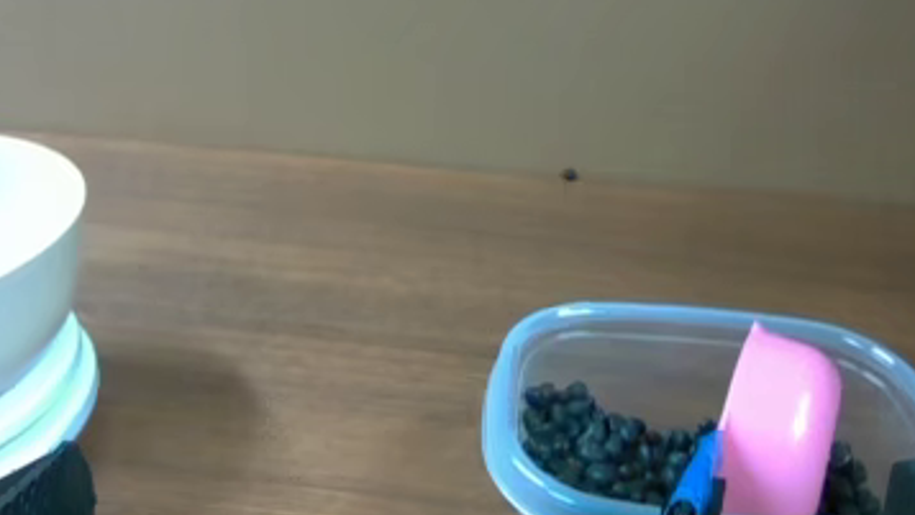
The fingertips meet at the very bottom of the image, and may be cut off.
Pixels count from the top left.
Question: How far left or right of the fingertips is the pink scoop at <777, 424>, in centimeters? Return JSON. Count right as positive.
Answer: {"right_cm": 9.1}

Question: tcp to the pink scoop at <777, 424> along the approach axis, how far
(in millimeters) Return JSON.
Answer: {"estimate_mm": 147}

